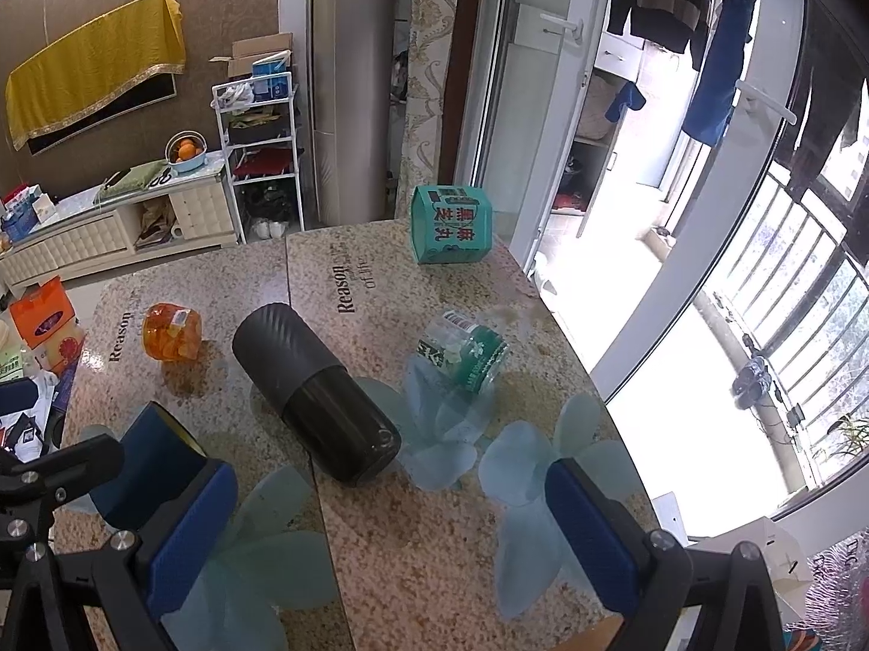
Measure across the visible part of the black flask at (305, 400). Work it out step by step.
True size ≈ 6.8 cm
Edges: (283, 419), (345, 367)
Size in pixels = √((345 - 283)² + (419 - 367)²) = 81 px
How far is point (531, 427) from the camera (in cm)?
35.6
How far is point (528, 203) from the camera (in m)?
0.999
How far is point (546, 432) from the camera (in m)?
0.352
